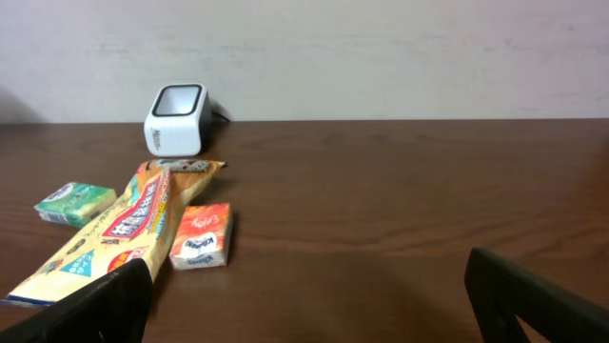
**For my depth test, please say which of the point at (274, 329) and the point at (352, 213) is the farther object.**
The more distant is the point at (352, 213).

**which is deeper the point at (364, 296) or the point at (279, 153)**
Farther: the point at (279, 153)

**Estimate the depth separation of the point at (246, 153) relative to the point at (289, 272). Round it.**
21 cm farther.

**Checking: how far is the point at (92, 259) from my camera right now? Round it.**
Roughly 28 cm from the viewpoint.

**Compute the norm of the vector from the point at (92, 259) to the point at (289, 272). Round it.**
About 18 cm apart.

**So how far is the point at (352, 213) from the point at (246, 153)? Round it.**
My estimate is 22 cm.

